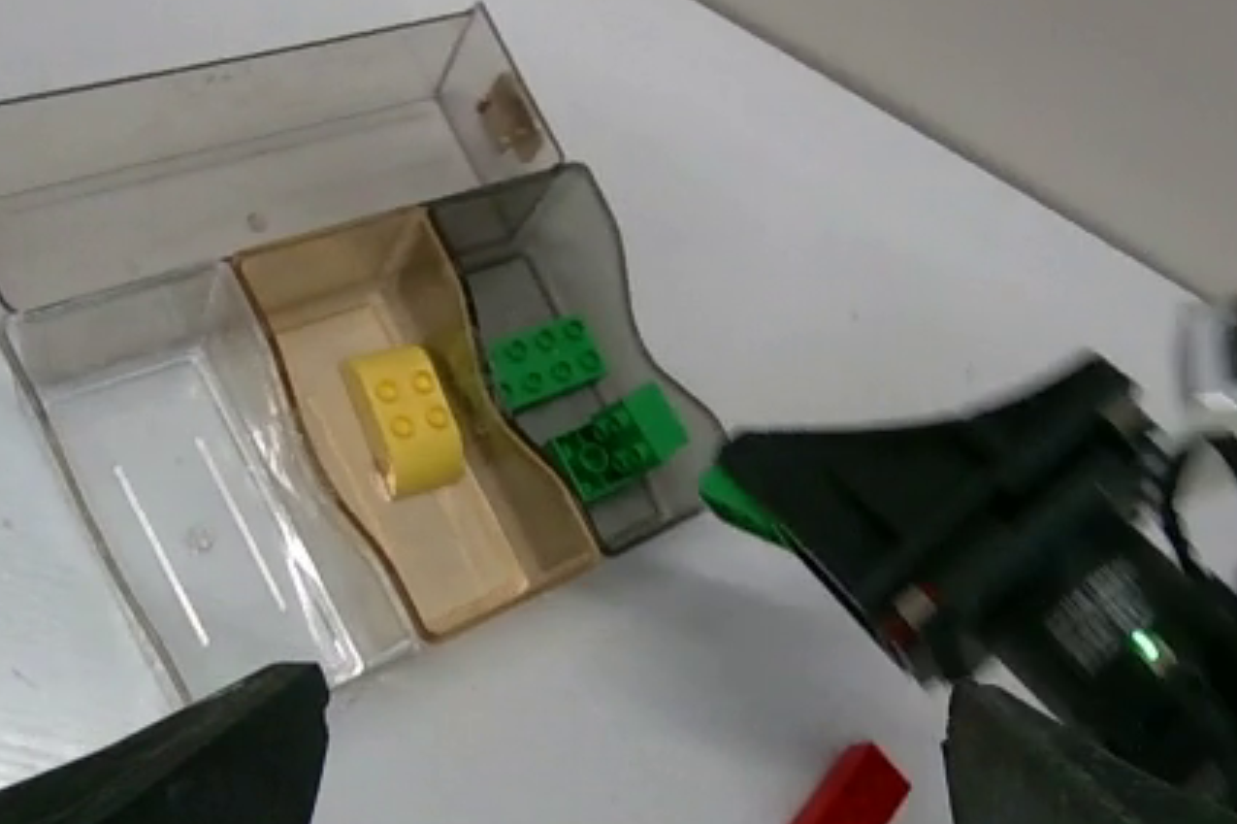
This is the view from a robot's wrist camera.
| object width the yellow lego at pixel (394,385) | 3cm |
| the yellow lego at pixel (394,385) estimated length | 6cm |
| range the yellow lego at pixel (394,385) to the small green block at pixel (554,356) | 8cm |
